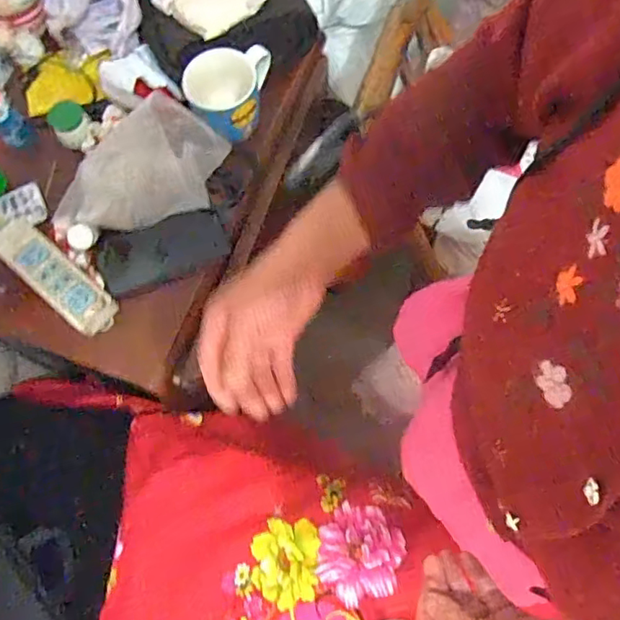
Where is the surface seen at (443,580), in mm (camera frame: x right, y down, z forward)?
(98, 197, 408)

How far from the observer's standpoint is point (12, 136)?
2.441 ft

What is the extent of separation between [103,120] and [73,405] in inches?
16.20

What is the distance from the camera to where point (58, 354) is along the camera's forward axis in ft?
2.646

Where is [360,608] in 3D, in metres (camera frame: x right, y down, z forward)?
(0.064, 0.374, 0.702)

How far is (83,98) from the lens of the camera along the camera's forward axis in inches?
32.07

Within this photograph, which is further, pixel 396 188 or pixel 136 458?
pixel 136 458

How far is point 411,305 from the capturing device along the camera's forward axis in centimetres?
68.2

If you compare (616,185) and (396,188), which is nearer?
(616,185)

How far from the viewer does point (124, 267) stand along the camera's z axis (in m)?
0.743

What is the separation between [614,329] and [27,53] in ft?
2.828

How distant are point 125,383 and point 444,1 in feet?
2.599

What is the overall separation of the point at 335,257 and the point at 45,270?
1.442ft

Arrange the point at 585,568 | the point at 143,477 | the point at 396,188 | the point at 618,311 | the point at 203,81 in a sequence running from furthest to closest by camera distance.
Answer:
the point at 143,477 → the point at 203,81 → the point at 396,188 → the point at 585,568 → the point at 618,311

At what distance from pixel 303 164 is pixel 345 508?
0.492m

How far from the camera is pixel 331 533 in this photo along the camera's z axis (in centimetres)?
75.3

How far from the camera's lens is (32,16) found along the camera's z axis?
0.777 meters

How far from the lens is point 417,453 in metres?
0.626

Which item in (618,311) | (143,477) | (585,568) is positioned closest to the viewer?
(618,311)

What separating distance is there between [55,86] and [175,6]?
0.666 feet

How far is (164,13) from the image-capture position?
0.771 meters

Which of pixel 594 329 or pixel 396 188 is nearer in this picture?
pixel 594 329

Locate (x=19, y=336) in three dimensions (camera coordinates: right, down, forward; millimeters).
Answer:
(-415, 38, 800)
